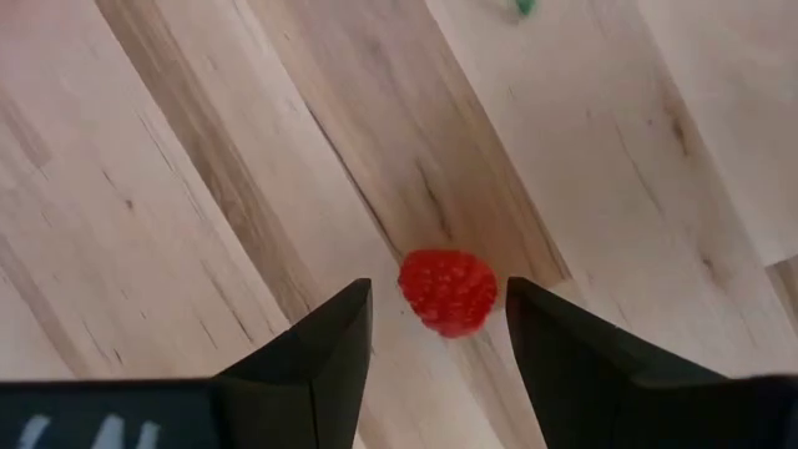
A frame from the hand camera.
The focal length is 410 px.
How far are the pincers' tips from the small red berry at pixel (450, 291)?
0.2 inches

